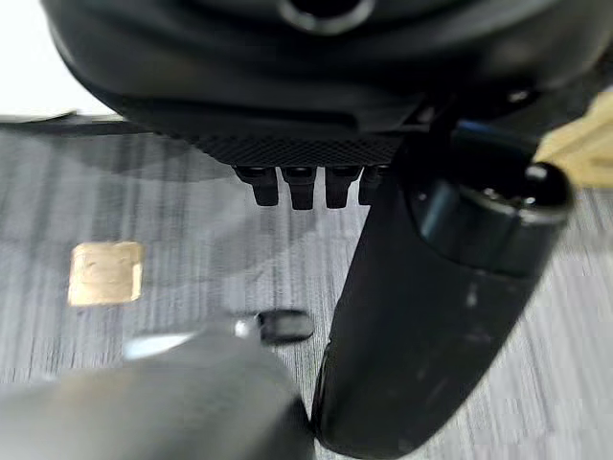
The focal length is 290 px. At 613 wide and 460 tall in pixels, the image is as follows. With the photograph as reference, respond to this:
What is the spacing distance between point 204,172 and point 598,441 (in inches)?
42.47

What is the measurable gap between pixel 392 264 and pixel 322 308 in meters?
0.583

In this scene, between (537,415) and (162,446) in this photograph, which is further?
(537,415)

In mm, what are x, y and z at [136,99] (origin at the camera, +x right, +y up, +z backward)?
(-34, 26, -53)

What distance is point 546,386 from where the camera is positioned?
2.162 ft

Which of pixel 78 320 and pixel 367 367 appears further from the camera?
pixel 78 320

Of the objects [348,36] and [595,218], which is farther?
[595,218]

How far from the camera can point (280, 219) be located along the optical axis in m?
0.656

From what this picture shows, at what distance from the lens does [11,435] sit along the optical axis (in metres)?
0.063

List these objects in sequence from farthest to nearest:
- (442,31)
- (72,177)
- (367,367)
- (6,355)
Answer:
(72,177) > (6,355) > (367,367) > (442,31)

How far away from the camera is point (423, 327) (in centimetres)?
5.3

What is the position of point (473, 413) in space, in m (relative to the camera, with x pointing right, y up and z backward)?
(0.321, -0.363, -0.616)

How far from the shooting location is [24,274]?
0.546m

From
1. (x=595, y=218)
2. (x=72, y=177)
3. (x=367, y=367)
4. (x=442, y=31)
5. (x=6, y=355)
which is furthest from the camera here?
(x=595, y=218)

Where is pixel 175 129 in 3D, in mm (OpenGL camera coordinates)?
(-31, 24, -62)

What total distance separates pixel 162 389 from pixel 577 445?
917 millimetres

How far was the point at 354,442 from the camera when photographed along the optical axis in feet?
0.265

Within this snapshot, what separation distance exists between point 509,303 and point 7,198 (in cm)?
85.3

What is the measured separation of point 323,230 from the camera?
667 millimetres

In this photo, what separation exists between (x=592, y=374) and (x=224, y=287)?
87.8 centimetres

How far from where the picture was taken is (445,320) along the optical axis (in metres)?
0.051

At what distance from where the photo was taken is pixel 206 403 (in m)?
0.086

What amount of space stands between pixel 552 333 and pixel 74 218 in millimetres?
1092
